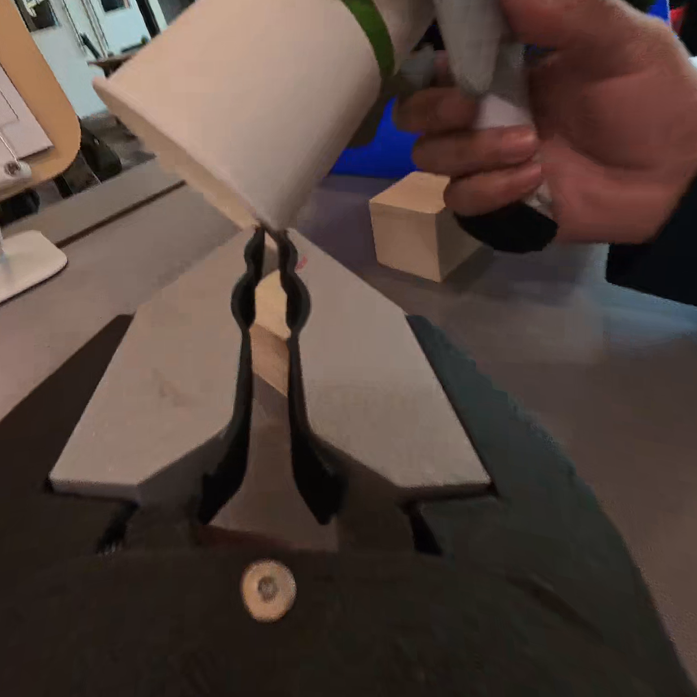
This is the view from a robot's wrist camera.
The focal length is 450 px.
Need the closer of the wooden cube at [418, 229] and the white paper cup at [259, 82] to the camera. white paper cup
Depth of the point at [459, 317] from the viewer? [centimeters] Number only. 27.9
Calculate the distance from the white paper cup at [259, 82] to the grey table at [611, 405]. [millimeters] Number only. 199
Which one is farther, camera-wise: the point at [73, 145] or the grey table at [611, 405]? point at [73, 145]
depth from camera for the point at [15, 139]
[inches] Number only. 12.3
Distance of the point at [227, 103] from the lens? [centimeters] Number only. 11.5
